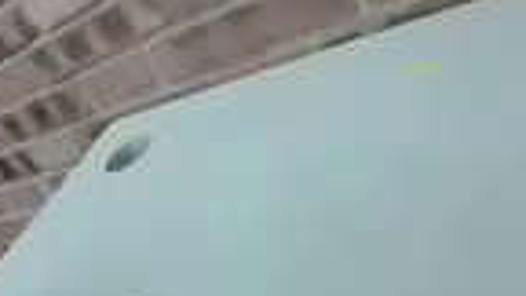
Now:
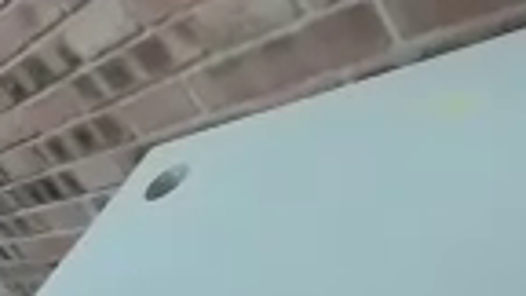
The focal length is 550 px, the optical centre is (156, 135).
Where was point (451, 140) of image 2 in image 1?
[423, 99]
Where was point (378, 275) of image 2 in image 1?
[356, 231]
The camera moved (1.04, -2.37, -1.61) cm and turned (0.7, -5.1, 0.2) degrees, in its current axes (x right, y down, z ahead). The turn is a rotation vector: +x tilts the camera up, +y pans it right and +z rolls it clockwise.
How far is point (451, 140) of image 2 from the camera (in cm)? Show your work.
In image 1: (423, 99)
Lens distortion: too large to triangulate
Estimated depth: about 34.7 cm
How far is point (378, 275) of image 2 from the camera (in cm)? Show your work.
In image 1: (356, 231)
Lens distortion: too large to triangulate
Estimated depth: about 29.4 cm
